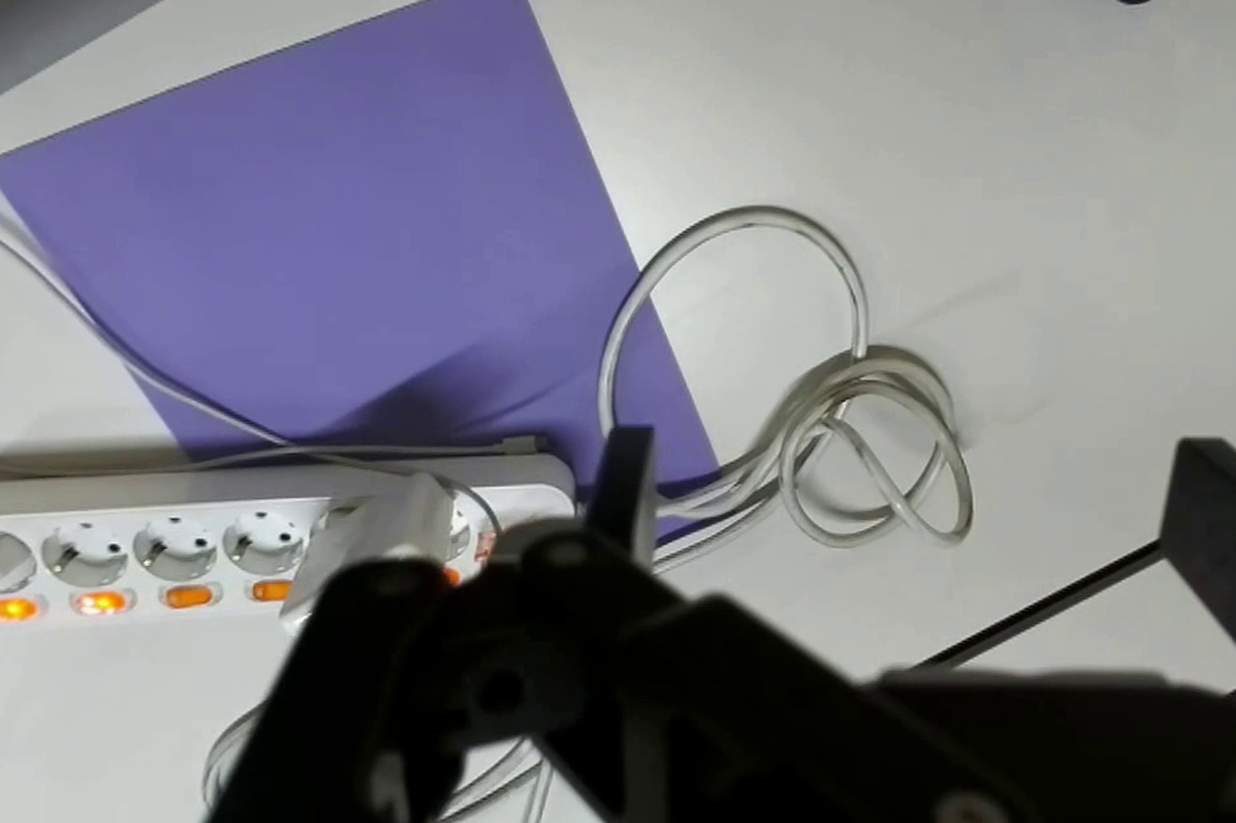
Operator: Looking at the purple sheet, how wide is it?
Robot: 0.247 m.
Operator: So how far away from us is the purple sheet in this picture?
Robot: 0.476 m.
Operator: Give me the direct distance from the white adapter seen at (374, 537) to the purple sheet seen at (344, 224).
Robot: 0.156 m.
